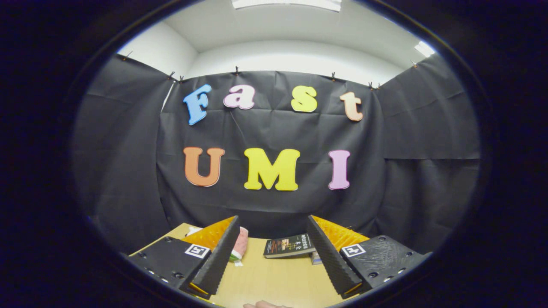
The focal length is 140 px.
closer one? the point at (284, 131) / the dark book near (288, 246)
dark book near (288, 246)
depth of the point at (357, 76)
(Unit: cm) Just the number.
102.1
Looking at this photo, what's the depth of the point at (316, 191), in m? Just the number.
0.881
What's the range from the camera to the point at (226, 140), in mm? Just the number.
908
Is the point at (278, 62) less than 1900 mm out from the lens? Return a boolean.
true
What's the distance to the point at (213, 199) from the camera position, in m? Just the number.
0.857
